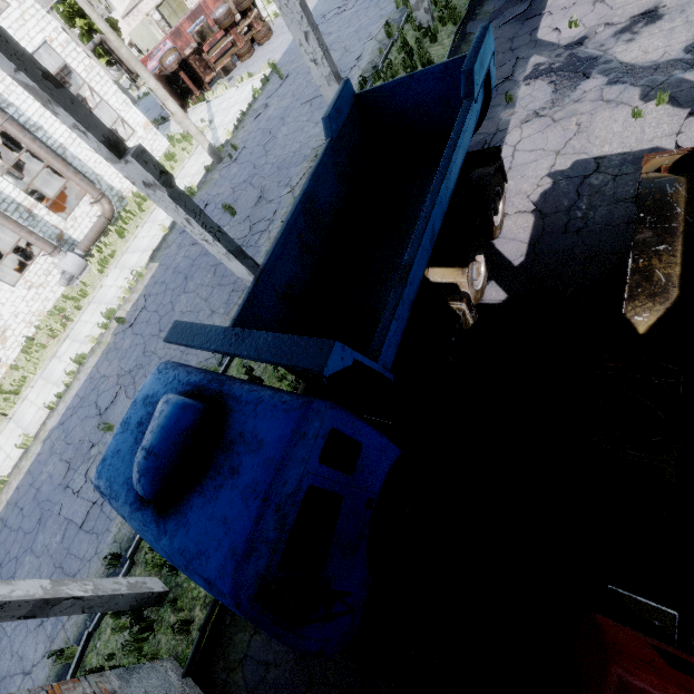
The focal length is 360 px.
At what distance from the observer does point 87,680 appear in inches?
213

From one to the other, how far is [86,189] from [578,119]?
2304 cm

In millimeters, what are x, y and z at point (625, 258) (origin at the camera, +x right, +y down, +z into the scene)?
(4752, -1497, 6108)

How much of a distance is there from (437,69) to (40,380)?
749 inches

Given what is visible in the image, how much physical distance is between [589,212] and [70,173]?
23.7 m

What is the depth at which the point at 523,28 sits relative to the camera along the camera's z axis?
10.7 meters

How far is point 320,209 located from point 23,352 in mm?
19452

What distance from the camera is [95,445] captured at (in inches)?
444

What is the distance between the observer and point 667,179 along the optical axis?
4900 millimetres

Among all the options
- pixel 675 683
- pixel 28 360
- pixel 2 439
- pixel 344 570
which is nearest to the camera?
pixel 675 683

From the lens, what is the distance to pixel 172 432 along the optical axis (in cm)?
337

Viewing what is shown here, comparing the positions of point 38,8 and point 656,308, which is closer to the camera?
point 656,308

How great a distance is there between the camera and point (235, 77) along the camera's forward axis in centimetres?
2388

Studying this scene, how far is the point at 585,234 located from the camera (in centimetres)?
667

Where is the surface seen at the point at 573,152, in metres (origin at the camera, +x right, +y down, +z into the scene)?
(4.85, -4.18, 7.69)

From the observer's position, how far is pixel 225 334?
4.14 m

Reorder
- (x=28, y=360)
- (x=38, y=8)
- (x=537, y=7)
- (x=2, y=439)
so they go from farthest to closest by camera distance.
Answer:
1. (x=38, y=8)
2. (x=28, y=360)
3. (x=2, y=439)
4. (x=537, y=7)

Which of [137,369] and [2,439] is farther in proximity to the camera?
[2,439]

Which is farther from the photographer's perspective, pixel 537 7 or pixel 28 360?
pixel 28 360

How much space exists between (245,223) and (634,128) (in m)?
11.4

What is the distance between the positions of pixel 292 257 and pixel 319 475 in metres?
4.17

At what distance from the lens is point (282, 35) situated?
76.1ft

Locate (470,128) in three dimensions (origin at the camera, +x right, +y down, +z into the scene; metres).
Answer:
(1.97, -3.47, 5.71)
